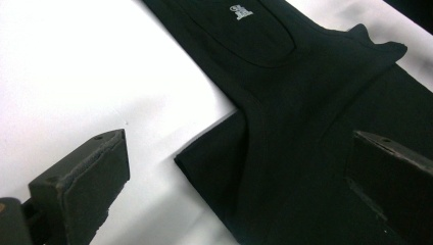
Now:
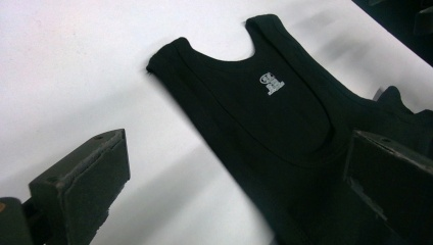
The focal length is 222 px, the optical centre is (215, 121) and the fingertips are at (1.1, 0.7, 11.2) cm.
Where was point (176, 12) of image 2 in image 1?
out of view
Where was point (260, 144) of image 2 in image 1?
[226, 49]
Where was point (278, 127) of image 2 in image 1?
[244, 40]
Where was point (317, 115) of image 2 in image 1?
[281, 37]
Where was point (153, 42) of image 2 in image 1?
out of view
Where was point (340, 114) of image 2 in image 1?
[303, 38]
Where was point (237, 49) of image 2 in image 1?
out of view
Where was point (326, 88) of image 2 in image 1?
[292, 19]
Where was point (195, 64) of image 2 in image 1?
out of view
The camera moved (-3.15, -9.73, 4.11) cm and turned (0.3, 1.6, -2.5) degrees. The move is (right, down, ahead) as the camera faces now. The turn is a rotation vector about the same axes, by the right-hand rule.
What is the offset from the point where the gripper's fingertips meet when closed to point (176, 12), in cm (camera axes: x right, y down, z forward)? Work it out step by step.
Same point in image 1: out of view, so can't triangulate
Depth by eye ≈ 25.1 cm
Right of the camera ≈ -4.5 cm
Down from the camera ≈ -12.5 cm
Offset = (right, down, depth) - fingertips = (-4.5, -12.5, 25.1) - (1.1, 0.7, 11.2) = (-5.6, -13.2, 13.9) cm
Is that point where the fingertips would close? no
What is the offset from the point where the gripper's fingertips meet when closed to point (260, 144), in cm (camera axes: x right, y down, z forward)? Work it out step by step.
Same point in image 1: (226, 49)
Lens distortion: small
Without the rotation = (226, 49) rotated by (-0.3, -1.6, 2.5) degrees = (223, 51)
Disparity in y = 51 - 144 = -93 px
Pixels from centre = 51 - 121 = -70 px
Depth = (focal length × move down - pixels from centre × move ahead) / disparity = (222 × (-9.73) - (-70) × 4.11) / (-93) = (-2160.06 - (-287.7)) / (-93) = -1872.36 / (-93) = 20.1 cm
Right of the camera = (x - centre x) × depth / focal length = (260 - 215) × 20.1 / 222 = 4.1 cm
Down from the camera = (y - centre y) × depth / focal length = (144 - 121) × 20.1 / 222 = 2.1 cm
Offset = (right, down, depth) - fingertips = (4.1, 2.1, 20.1) - (1.1, 0.7, 11.2) = (3.0, 1.4, 8.9) cm
Is that point where the fingertips would close? no
